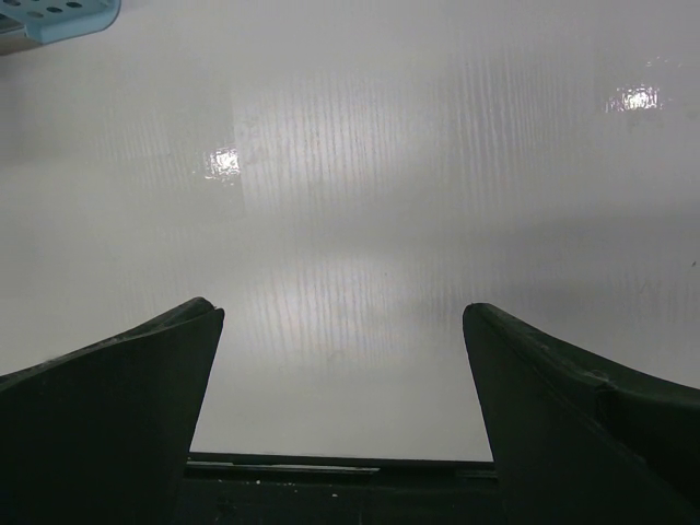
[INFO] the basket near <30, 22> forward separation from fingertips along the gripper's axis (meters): 0.212
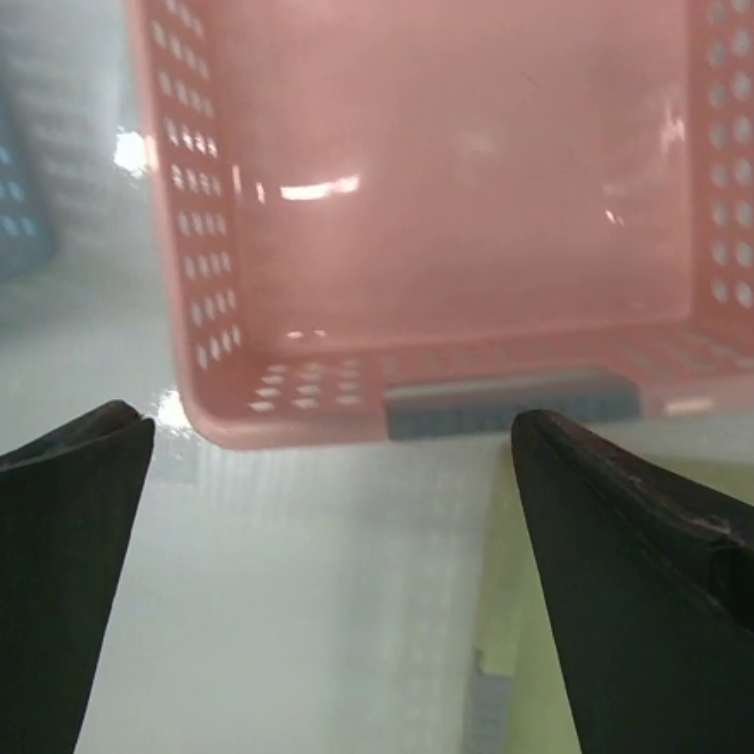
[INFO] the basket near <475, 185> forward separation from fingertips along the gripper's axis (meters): 0.149
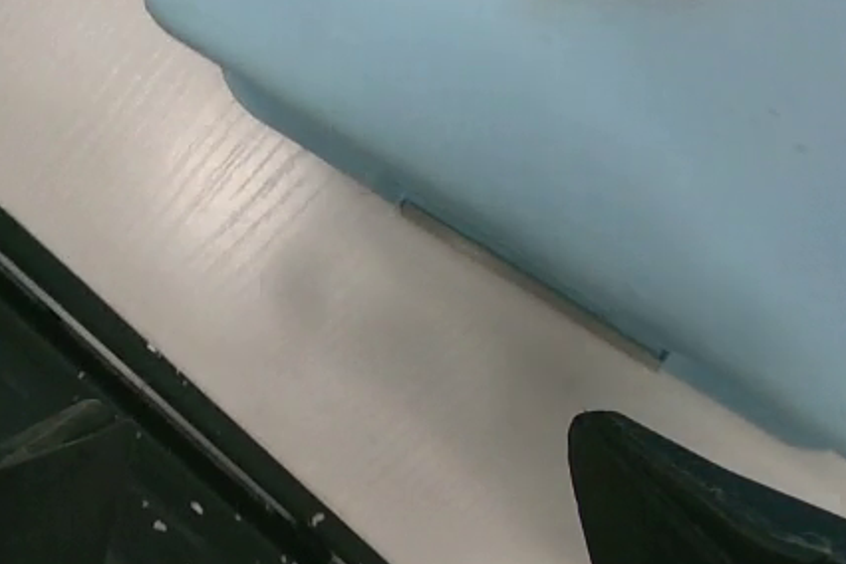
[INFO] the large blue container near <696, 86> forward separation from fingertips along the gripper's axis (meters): 0.023
